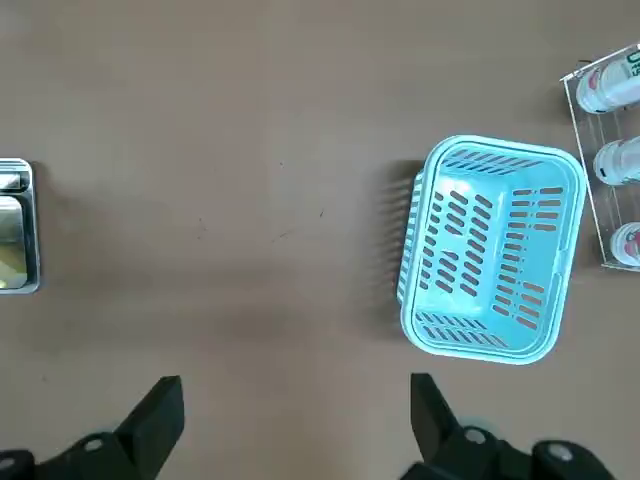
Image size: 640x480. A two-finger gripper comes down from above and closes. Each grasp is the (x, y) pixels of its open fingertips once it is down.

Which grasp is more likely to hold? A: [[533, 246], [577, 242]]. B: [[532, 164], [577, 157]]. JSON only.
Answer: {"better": "A", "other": "finger_hits_object"}

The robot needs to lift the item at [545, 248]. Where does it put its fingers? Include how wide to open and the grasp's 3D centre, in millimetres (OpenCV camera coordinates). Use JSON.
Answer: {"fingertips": [[412, 140], [446, 189]], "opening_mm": 76, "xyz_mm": [137, -98, 490]}

